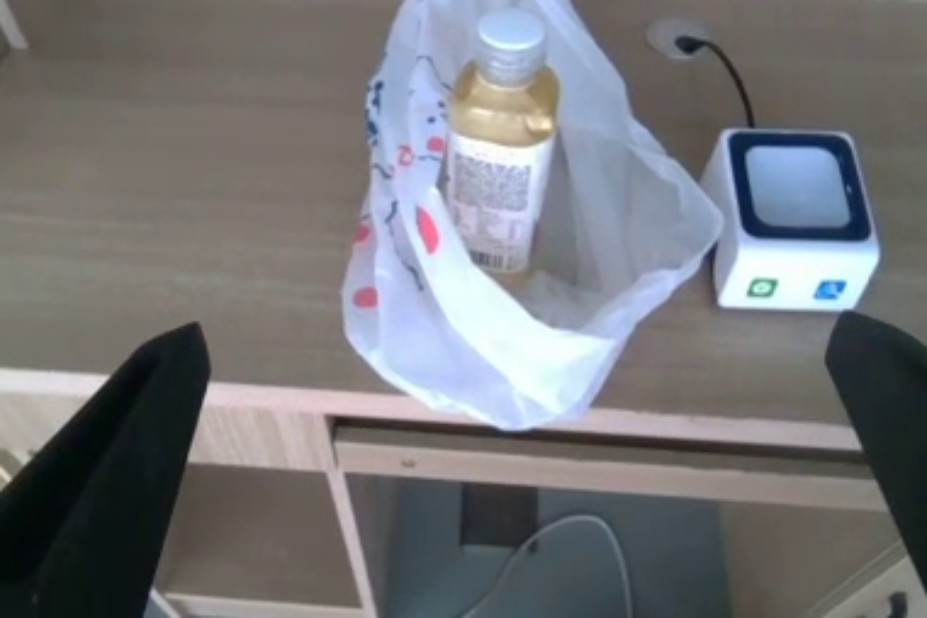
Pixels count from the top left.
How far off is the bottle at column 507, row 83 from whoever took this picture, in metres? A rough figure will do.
About 0.41 metres.
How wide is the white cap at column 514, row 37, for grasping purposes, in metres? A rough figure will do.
Just about 0.03 metres.
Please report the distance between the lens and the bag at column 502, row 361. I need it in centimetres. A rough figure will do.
About 43 centimetres.
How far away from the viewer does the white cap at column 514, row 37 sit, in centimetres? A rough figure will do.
The depth is 40 centimetres.
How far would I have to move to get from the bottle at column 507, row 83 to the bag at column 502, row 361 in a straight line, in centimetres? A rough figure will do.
Approximately 14 centimetres.
